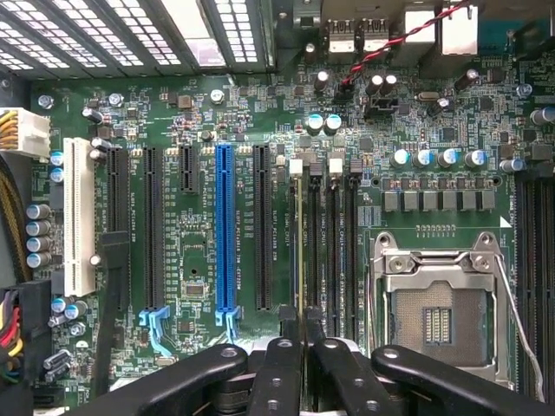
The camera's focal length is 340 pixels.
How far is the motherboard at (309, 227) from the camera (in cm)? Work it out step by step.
Physical span: about 26.4 cm
Edges: (51, 239), (517, 219)
Apparent span = sqrt((517 - 51)^2 + (239 - 219)^2) = 466 px
Distance from the camera = focal length * physical span / apparent span = 340 * 26.4 / 466 = 19.3 cm
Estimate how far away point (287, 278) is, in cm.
19.1
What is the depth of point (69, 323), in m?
0.196
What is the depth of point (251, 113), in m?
0.193
